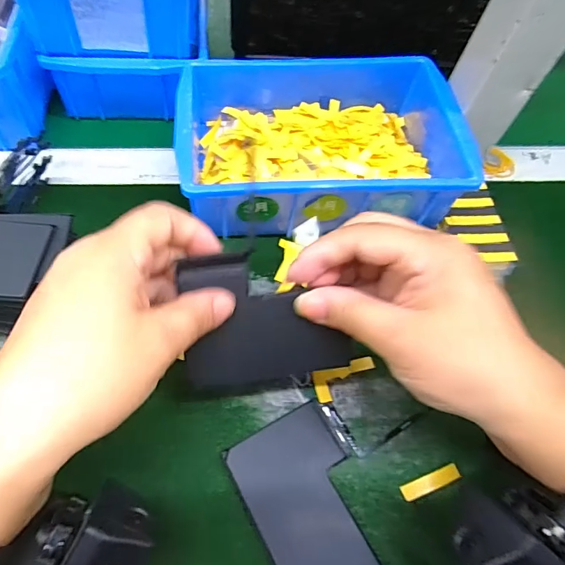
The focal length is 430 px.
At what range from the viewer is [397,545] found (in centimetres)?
23.6

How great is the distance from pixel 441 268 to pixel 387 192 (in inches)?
4.55

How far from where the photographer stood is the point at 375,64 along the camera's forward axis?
33.8cm

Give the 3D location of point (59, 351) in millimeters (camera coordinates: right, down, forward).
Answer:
(-79, 24, 146)

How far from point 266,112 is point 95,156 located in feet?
0.495

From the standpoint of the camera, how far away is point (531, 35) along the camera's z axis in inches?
10.27

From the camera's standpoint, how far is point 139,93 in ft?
1.130

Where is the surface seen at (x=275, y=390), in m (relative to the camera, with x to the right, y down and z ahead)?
(-0.005, 0.065, 0.266)

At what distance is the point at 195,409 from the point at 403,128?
28.4 centimetres

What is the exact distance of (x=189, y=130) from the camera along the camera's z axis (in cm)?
27.8

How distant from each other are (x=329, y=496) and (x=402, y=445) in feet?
0.173

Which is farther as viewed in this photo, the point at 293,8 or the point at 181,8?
the point at 293,8

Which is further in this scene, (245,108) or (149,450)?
(245,108)

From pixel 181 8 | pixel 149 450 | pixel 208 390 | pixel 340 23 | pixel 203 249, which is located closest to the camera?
pixel 203 249

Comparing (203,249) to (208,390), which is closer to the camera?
(203,249)

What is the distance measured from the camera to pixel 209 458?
24.2 centimetres

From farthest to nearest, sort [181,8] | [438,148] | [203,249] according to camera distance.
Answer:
[438,148], [181,8], [203,249]

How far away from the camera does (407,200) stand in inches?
11.74

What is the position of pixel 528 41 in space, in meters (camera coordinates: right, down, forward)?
(0.147, -0.146, 0.264)

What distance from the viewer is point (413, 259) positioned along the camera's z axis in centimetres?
18.9

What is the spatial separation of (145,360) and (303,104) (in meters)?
0.272

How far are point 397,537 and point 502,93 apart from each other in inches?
11.00

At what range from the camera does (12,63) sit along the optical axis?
0.941 ft
